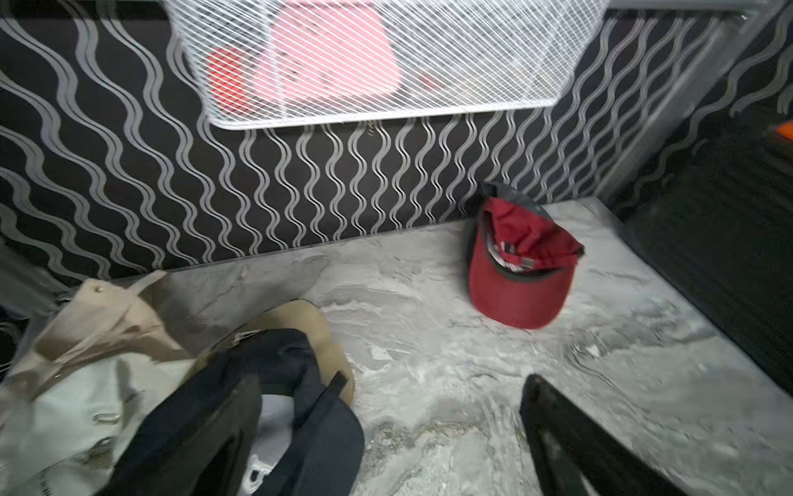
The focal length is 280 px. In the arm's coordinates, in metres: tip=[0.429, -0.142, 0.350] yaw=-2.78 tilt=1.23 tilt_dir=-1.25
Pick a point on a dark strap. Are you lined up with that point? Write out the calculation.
Dark strap: at (301, 443)
Spot straight below the gripper: (365, 480)
Error right in the picture ≈ -0.065 m
Error up in the picture ≈ 0.018 m
Picture right, in the arm's axes = (cos(yaw), sin(yaw)) = (cos(-2.78), sin(-2.78)) = (-0.935, -0.354)
Picture up, in the arm's axes = (-sin(yaw), cos(yaw)) = (0.354, -0.935)
Move = error right × picture right + error up × picture up = -0.065 × (-0.935, -0.354) + 0.018 × (0.354, -0.935) = (0.067, 0.006) m
Goal = tip + move = (0.429, -0.142) + (0.067, 0.006) = (0.496, -0.136) m
Length of the move = √(0.067² + 0.006²) = 0.067 m
Lined up (within 0.02 m)? 0.067 ≥ 0.02, so no
